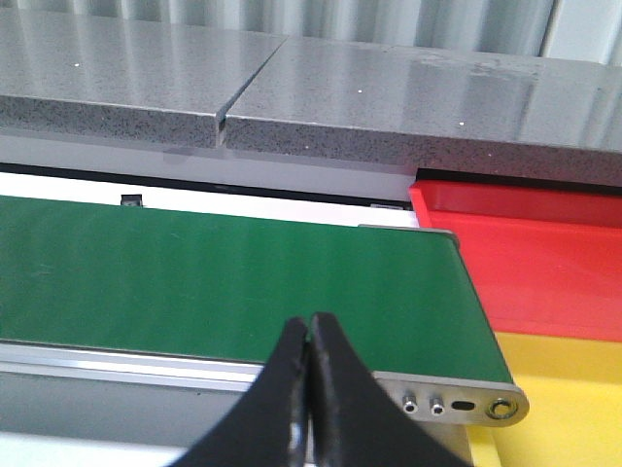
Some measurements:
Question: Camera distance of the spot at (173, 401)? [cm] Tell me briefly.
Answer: The camera is separated from the spot at (173, 401) by 26.1 cm.

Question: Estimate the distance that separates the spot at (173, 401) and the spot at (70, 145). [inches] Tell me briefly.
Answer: distance from the spot at (173, 401) to the spot at (70, 145) is roughly 15.6 in

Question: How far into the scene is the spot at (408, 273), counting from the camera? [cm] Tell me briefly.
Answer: From the viewpoint of this photo, the spot at (408, 273) is 32.6 cm away.

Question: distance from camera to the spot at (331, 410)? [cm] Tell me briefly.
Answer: Along the camera's viewing axis, the spot at (331, 410) is 7.5 cm out.

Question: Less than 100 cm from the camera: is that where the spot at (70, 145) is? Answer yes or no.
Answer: Yes

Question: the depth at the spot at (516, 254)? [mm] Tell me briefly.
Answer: Along the camera's viewing axis, the spot at (516, 254) is 488 mm out.

